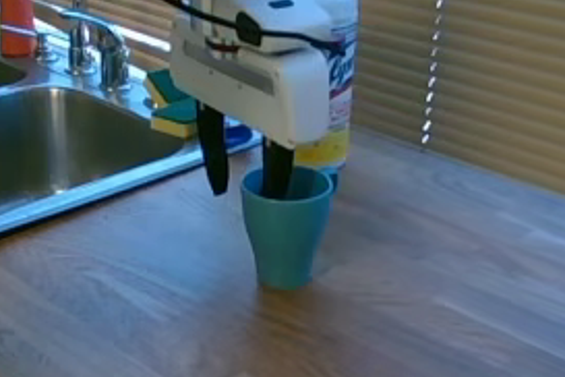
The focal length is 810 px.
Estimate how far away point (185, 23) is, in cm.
72.6
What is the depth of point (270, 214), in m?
0.73
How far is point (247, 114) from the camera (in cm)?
68.9
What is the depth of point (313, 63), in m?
0.63
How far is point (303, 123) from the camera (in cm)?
63.8
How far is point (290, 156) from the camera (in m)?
0.70
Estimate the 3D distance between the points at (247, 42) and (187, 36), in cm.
12.2
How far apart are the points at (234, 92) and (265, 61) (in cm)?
7.3
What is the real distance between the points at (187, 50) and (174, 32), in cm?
2.1
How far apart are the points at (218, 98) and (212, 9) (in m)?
0.10
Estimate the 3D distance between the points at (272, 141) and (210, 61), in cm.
10.0
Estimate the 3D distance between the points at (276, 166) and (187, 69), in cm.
13.8
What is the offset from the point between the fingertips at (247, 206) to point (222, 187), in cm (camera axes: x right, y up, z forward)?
-2.5, 2.1, 2.5
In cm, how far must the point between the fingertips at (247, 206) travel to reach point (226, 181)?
4.2
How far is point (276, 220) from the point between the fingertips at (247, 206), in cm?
4.7
